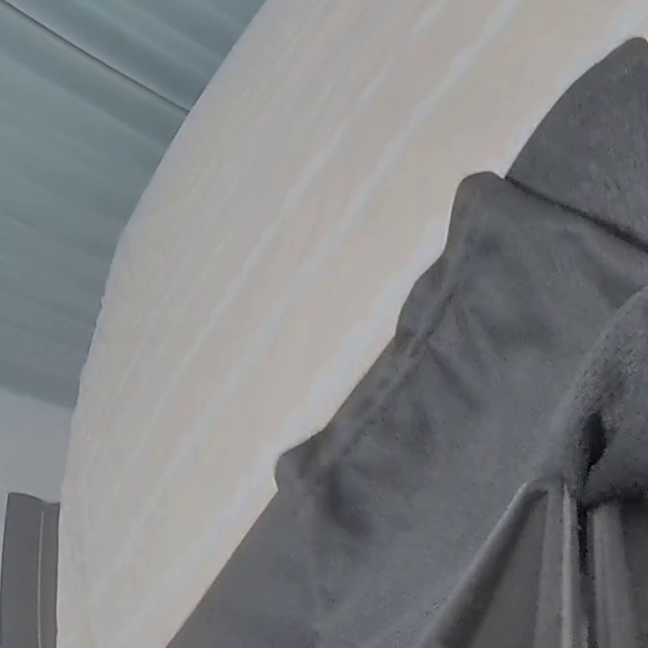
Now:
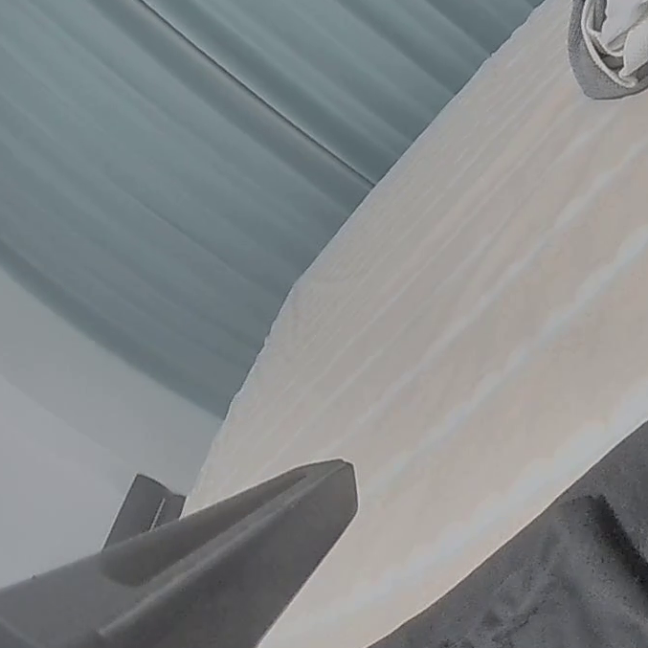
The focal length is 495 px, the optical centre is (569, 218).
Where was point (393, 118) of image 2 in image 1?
[204, 35]
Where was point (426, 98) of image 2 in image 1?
[237, 7]
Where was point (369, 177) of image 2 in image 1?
[183, 98]
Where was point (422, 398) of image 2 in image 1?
[290, 239]
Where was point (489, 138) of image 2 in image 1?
[320, 6]
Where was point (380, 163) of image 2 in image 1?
[192, 83]
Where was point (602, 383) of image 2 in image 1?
[489, 127]
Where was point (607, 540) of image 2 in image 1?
[536, 216]
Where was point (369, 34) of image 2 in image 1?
out of view
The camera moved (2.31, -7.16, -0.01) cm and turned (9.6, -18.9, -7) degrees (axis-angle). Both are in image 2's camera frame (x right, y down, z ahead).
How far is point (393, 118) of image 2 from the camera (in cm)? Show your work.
Match in image 1: (204, 35)
Lens distortion: too large to triangulate
Depth by eye ≈ 155.1 cm
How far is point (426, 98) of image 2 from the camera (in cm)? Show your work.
Match in image 1: (237, 7)
Lens distortion: too large to triangulate
Depth by eye ≈ 153.3 cm
